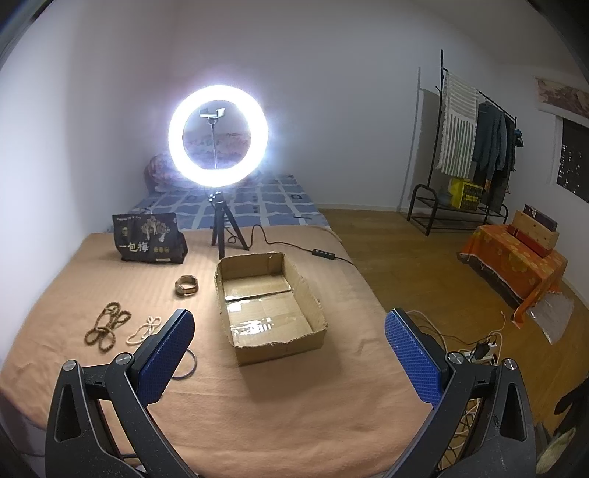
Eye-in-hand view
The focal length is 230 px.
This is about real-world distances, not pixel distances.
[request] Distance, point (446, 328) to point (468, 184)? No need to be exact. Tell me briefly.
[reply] Point (446, 328) and point (468, 184) sit about 60 in from each other.
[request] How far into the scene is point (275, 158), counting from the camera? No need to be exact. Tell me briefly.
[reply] Point (275, 158) has a depth from the camera of 68 in.
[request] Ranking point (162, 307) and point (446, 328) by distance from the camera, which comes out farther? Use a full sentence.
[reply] Out of point (162, 307) and point (446, 328), the one further from the camera is point (446, 328).
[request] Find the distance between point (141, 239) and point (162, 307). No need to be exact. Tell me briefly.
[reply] The Euclidean distance from point (141, 239) to point (162, 307) measures 9 in.
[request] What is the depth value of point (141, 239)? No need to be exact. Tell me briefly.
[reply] Point (141, 239) sits 22 in from the camera.
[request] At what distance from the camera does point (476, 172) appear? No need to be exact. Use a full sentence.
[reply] The estimated depth of point (476, 172) from the camera is 65 in.
